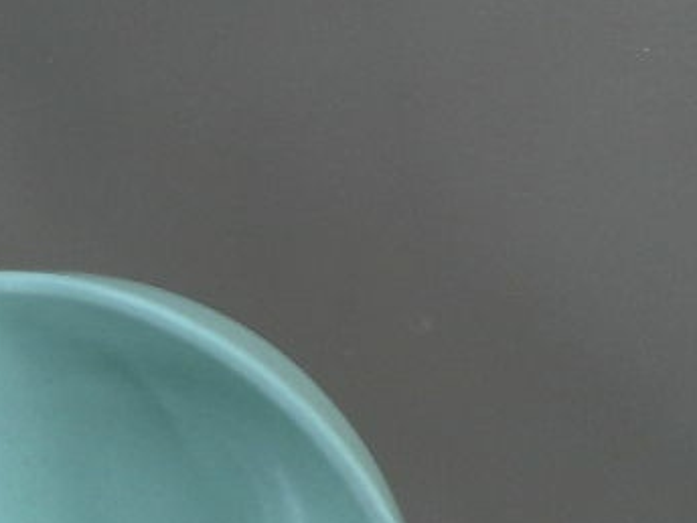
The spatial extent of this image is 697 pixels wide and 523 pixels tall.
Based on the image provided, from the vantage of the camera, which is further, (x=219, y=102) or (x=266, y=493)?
(x=219, y=102)

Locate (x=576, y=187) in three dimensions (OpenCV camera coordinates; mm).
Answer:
(92, -30, 379)

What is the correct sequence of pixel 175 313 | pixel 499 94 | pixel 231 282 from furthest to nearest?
pixel 231 282 > pixel 499 94 > pixel 175 313

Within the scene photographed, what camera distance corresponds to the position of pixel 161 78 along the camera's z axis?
403mm

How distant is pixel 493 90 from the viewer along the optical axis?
14.94 inches

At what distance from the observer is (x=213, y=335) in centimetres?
20.4

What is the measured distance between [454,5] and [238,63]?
95 millimetres

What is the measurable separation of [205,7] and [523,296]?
0.182 metres

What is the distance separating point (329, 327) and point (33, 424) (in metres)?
0.200

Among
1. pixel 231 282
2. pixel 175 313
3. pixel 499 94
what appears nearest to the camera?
pixel 175 313

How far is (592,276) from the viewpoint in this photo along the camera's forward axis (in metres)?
0.382

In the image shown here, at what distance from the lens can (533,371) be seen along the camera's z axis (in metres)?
0.391

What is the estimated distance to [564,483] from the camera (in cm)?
39.5

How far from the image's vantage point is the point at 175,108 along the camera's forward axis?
0.404 metres

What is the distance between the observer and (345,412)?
0.407 m

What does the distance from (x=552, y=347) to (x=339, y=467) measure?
20.6 centimetres

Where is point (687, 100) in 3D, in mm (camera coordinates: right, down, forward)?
(134, -64, 367)

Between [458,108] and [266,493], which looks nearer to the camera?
[266,493]

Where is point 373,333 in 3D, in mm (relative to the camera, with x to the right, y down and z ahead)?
(11, 30, 401)

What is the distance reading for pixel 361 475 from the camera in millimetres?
194

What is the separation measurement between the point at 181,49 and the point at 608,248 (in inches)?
7.82

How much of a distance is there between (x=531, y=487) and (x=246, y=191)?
0.563ft

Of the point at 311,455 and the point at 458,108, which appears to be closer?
the point at 311,455
